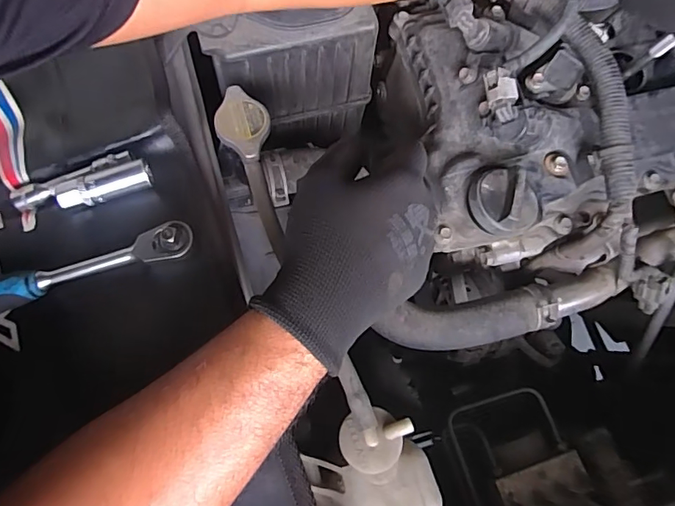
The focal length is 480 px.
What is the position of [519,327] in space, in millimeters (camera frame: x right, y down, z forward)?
(164, 67, 443)

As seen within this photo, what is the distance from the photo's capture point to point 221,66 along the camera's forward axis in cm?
40.0

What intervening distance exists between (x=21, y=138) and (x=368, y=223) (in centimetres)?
30.0

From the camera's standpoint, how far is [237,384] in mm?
236

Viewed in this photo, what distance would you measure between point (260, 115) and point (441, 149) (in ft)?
0.503

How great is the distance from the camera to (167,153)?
365 mm

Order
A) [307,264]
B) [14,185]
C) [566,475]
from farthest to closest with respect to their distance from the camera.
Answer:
[566,475]
[14,185]
[307,264]

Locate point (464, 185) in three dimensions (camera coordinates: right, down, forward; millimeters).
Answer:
(102, -54, 394)

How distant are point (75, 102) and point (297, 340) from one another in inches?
11.31

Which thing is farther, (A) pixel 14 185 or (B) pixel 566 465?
(B) pixel 566 465

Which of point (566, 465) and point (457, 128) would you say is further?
point (566, 465)

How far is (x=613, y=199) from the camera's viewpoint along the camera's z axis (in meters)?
0.387

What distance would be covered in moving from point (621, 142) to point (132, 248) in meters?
0.370

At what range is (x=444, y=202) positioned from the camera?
1.294 feet

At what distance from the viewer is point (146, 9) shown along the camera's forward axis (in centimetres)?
23.2

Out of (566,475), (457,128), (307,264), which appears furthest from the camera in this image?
(566,475)

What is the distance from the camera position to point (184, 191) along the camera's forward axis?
13.99 inches

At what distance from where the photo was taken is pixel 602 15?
431 mm

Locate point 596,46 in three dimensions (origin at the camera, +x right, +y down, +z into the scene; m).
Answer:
(0.205, -0.164, 0.393)

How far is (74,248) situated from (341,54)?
0.887 ft

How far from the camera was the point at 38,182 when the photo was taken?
35.5 centimetres

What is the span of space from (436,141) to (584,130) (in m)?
0.129

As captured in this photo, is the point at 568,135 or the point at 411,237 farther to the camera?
the point at 568,135
